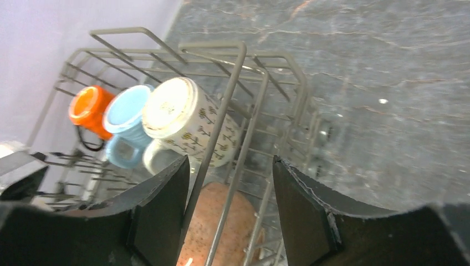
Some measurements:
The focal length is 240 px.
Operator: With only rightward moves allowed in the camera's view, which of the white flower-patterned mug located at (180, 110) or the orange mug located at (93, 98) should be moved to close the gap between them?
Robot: the orange mug
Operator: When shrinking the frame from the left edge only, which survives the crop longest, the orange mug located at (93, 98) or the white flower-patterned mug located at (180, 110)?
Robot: the white flower-patterned mug
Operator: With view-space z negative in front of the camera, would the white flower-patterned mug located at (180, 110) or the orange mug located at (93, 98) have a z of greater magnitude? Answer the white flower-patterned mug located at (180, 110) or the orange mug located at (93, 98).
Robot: the orange mug
